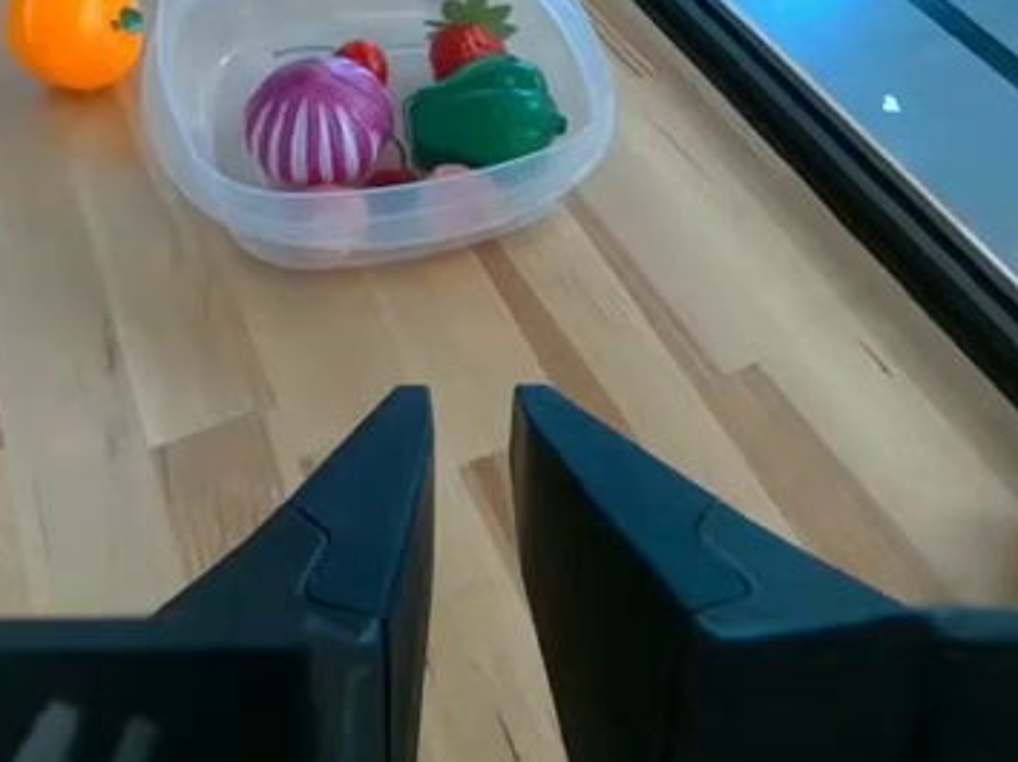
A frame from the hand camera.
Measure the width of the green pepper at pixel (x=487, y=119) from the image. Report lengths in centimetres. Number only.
5.3

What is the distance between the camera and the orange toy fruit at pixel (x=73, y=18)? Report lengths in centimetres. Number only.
38.5

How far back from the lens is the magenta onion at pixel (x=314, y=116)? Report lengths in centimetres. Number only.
34.8

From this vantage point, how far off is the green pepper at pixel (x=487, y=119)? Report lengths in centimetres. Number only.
34.6

